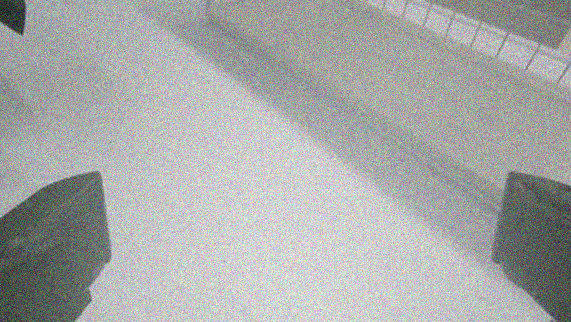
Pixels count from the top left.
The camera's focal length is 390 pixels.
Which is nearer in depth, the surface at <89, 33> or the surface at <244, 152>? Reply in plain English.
The surface at <244, 152> is nearer.
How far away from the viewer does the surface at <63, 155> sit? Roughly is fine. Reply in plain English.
10 in or so.
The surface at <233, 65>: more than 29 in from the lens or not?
no
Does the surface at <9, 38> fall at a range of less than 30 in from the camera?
yes
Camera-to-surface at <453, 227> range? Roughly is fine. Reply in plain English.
Roughly 9 in from the viewpoint.
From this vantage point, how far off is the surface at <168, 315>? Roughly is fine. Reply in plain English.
It's about 7 in away.
